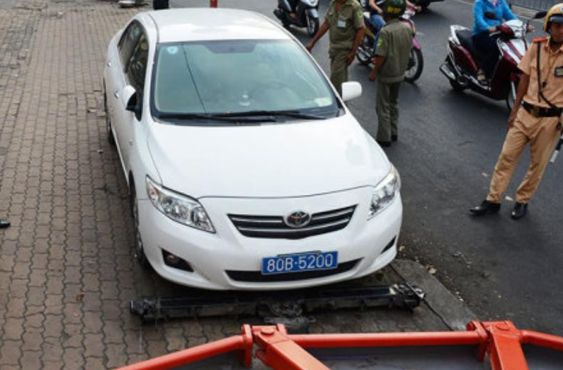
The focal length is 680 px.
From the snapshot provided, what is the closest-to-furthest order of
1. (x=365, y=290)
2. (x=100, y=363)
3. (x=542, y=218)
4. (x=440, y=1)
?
(x=100, y=363) < (x=365, y=290) < (x=542, y=218) < (x=440, y=1)

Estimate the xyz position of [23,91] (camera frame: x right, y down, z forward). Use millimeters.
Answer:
(-3849, -1405, 9926)

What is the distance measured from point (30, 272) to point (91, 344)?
109 cm

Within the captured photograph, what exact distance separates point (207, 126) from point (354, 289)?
63.5 inches

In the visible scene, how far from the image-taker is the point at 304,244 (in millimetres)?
4376

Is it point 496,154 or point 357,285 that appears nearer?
point 357,285

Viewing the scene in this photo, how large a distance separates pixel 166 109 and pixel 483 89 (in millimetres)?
5741

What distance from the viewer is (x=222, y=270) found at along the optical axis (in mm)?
4333

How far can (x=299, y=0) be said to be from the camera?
46.4 ft

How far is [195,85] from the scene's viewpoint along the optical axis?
215 inches

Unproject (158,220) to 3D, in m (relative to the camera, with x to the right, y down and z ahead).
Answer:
(-0.82, 0.24, 4.48)

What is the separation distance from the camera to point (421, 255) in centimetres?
575

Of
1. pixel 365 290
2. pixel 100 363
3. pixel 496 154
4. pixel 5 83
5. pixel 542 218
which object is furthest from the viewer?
pixel 5 83

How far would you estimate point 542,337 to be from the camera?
2701 millimetres

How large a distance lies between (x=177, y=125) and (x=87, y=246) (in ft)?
4.27

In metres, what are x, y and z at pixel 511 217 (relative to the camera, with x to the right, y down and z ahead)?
(2.12, 0.30, 6.47)

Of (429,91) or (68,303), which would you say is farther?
(429,91)

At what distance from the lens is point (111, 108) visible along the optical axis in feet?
22.2

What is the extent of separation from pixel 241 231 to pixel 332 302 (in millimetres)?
851

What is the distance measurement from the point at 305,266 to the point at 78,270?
73.3 inches

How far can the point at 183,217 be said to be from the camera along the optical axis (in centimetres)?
441

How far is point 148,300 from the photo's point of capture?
455 centimetres

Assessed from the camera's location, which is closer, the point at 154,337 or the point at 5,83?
the point at 154,337
